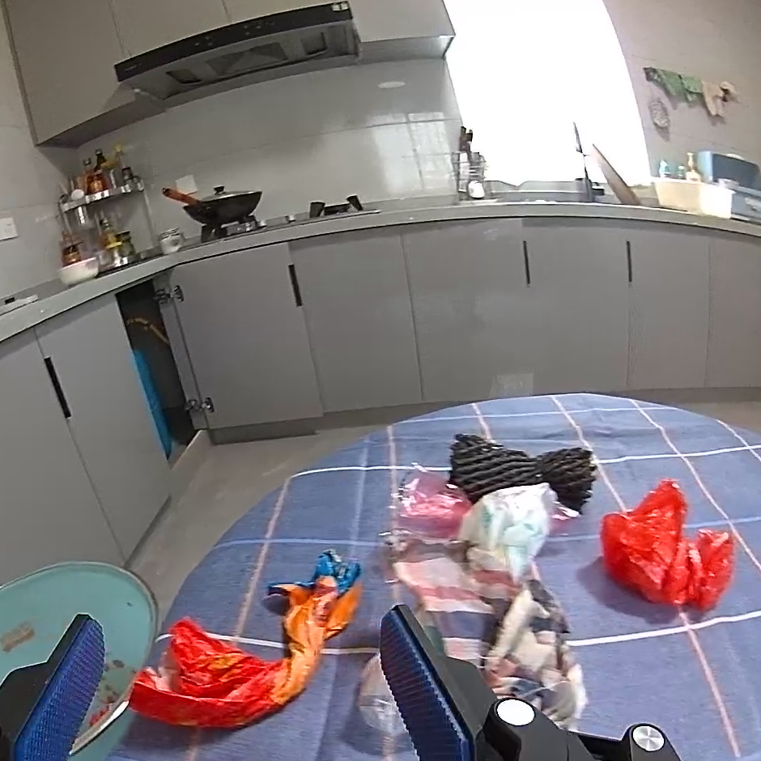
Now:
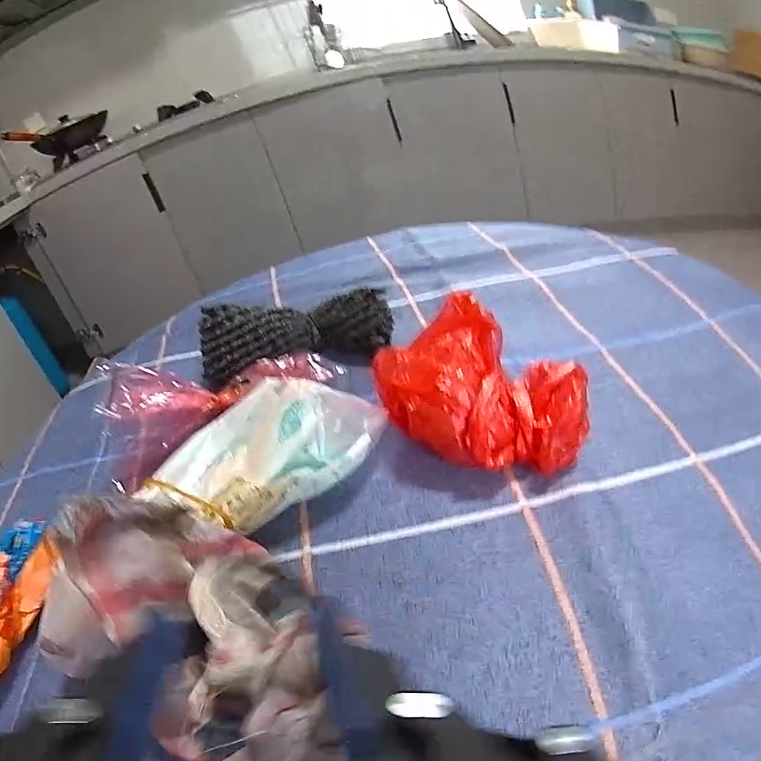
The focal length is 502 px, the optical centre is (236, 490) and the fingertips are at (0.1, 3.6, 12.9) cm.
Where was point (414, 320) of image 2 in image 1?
[602, 480]
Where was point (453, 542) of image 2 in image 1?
[649, 648]
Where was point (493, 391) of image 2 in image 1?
[683, 552]
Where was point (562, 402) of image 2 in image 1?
[719, 561]
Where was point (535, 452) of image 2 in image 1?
[699, 594]
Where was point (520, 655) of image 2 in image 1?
[692, 719]
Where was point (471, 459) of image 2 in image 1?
[664, 598]
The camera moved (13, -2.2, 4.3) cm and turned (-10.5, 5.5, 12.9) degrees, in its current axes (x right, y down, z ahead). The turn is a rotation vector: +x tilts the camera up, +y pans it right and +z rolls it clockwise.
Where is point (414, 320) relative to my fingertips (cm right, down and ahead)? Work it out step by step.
In image 1: (602, 480)
Lens distortion: too large to triangulate
Depth by eye ≈ 28.4 cm
Right of the camera ≈ 11.1 cm
Down from the camera ≈ -10.5 cm
Offset = (right, down, depth) - fingertips = (11.1, -10.5, 28.4) - (0.1, 3.6, 12.9) = (11.0, -14.1, 15.5) cm
If I closed now, would that point be between the fingertips? no
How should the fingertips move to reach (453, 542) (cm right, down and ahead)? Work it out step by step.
In image 1: (649, 648)
Lens distortion: too large to triangulate
Depth by eye ≈ 17.4 cm
Right of the camera ≈ 8.1 cm
Down from the camera ≈ 1.9 cm
Offset = (right, down, depth) - fingertips = (8.1, 1.9, 17.4) - (0.1, 3.6, 12.9) = (8.0, -1.7, 4.5) cm
If I closed now, would that point be between the fingertips? no
